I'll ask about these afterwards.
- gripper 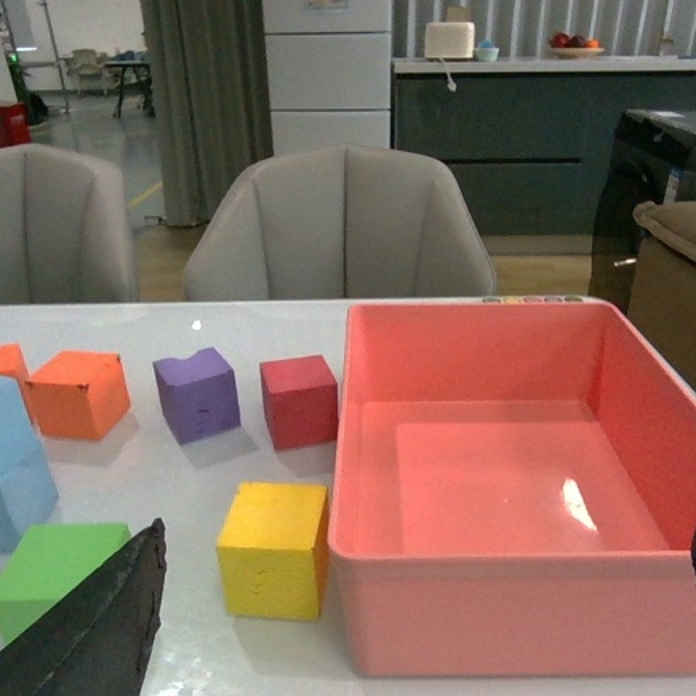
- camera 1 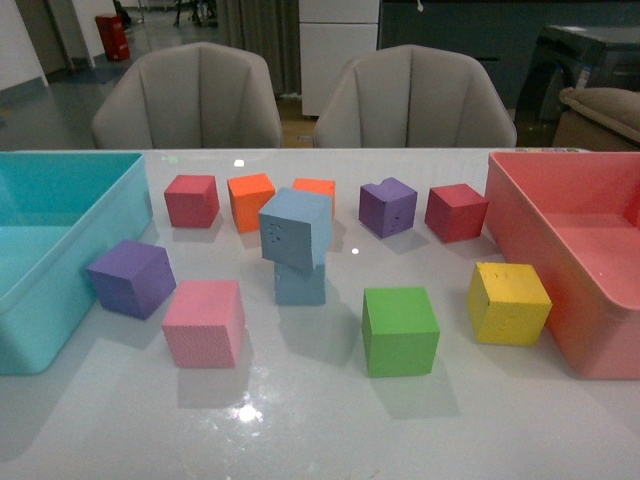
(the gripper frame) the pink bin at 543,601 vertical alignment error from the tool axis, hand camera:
192 mm down.
